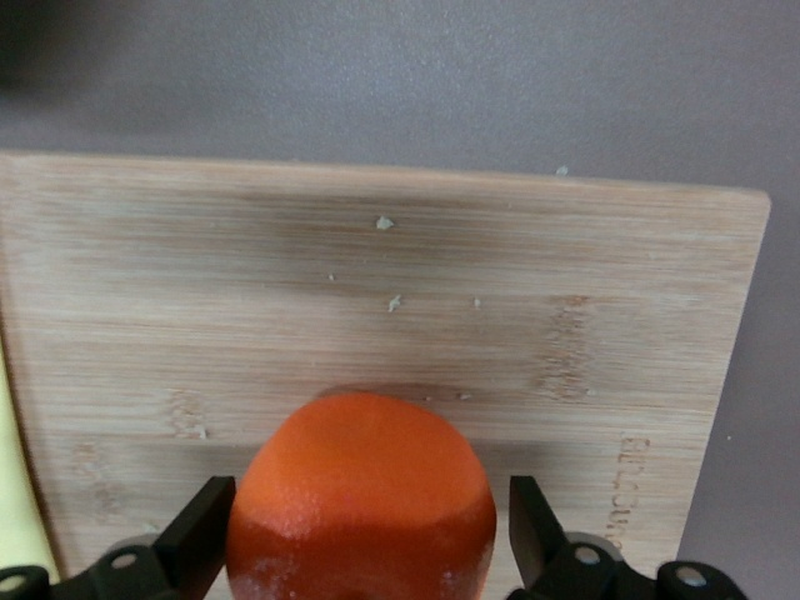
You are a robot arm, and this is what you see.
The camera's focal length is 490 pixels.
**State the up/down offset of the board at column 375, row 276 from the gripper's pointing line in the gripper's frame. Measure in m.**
0.072 up

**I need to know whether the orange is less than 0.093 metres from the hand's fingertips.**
yes

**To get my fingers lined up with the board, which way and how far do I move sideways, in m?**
0.002 to the right

